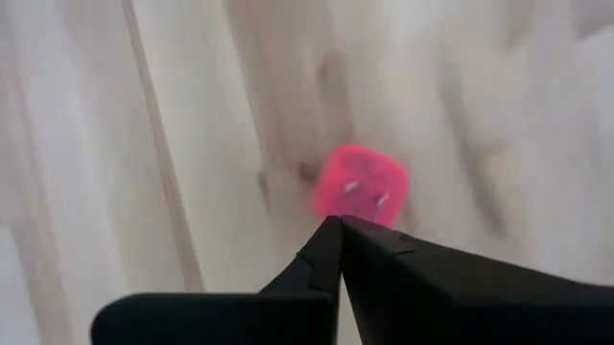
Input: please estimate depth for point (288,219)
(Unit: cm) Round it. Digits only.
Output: 15
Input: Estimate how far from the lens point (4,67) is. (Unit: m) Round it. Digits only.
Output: 0.16
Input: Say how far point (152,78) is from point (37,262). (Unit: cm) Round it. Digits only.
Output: 11
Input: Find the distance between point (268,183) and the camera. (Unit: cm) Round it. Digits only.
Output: 15
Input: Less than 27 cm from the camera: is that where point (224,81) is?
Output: yep
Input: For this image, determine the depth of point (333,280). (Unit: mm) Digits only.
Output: 62
